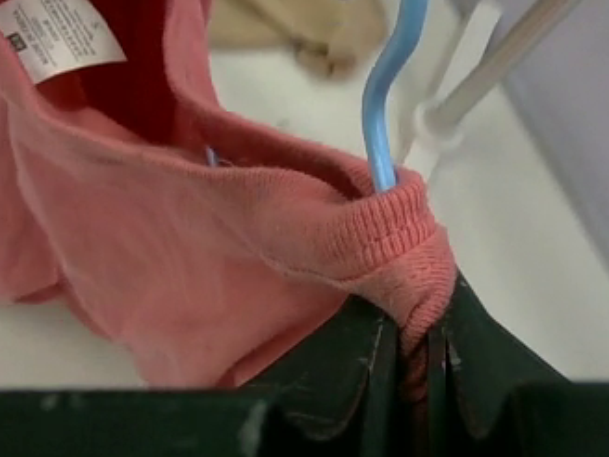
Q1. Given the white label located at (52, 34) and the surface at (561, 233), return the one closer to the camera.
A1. white label located at (52, 34)

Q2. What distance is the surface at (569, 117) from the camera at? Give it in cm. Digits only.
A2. 73.8

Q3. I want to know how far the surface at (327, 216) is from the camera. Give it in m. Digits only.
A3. 0.112

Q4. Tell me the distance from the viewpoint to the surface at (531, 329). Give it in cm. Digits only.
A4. 67.7

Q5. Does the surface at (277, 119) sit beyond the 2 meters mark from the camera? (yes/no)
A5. no

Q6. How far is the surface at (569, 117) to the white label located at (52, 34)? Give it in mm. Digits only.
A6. 642

